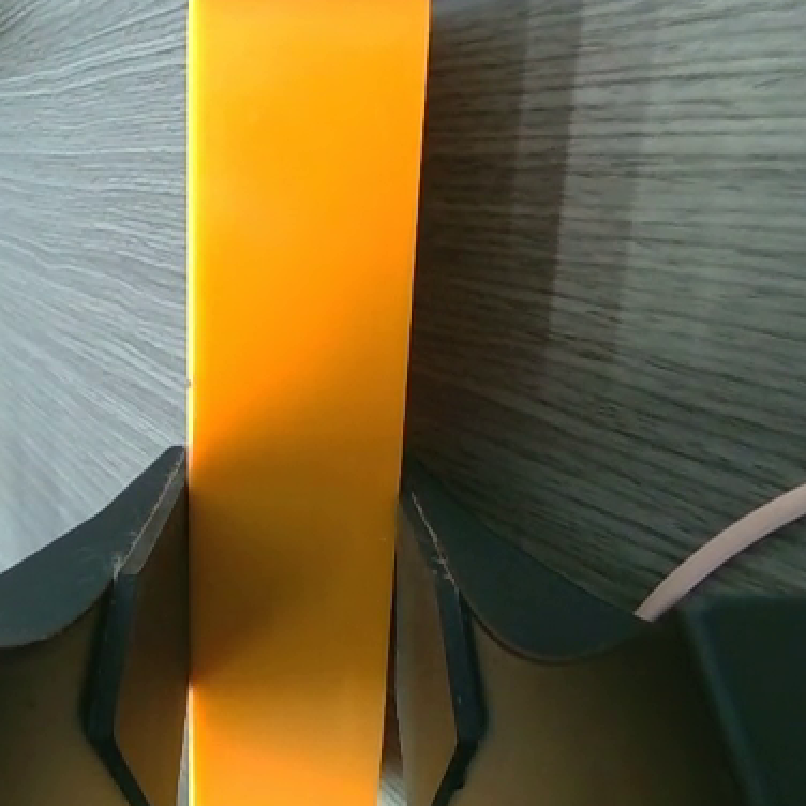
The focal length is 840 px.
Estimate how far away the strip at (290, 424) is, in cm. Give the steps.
Actual span ≈ 3.0 cm
Endpoints: (187, 423), (404, 427)
Apparent span = √((404 - 187)² + (427 - 423)²) = 217 px
Distance from the camera = focal length × actual span / apparent span = 840 × 3.0 / 217 = 11.6 cm
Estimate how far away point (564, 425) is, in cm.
12.8
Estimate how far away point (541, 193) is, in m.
0.13
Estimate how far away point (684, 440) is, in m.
0.11
